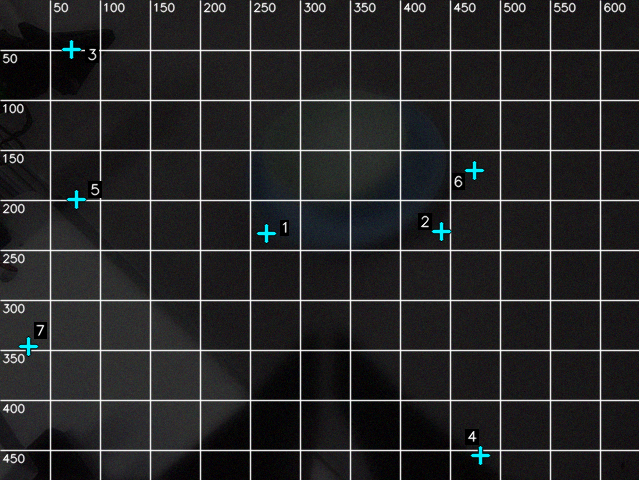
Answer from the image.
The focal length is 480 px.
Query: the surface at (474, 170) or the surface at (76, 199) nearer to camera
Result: The surface at (474, 170) is in front.
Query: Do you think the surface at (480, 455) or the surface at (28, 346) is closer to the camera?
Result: Closer: the surface at (480, 455)
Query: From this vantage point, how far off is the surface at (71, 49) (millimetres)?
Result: Roughly 488 mm.
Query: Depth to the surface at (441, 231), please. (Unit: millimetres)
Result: The depth is 439 mm.
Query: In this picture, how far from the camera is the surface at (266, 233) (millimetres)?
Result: Around 479 mm.
